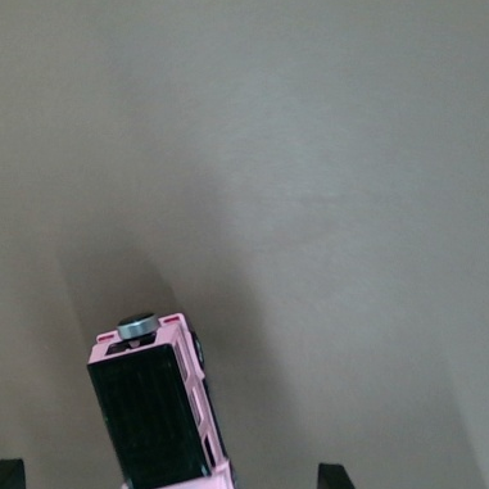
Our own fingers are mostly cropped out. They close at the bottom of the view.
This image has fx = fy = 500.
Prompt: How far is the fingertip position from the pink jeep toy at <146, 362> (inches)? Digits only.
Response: 2.5

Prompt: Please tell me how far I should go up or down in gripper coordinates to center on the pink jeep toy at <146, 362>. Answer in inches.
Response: up 0.9

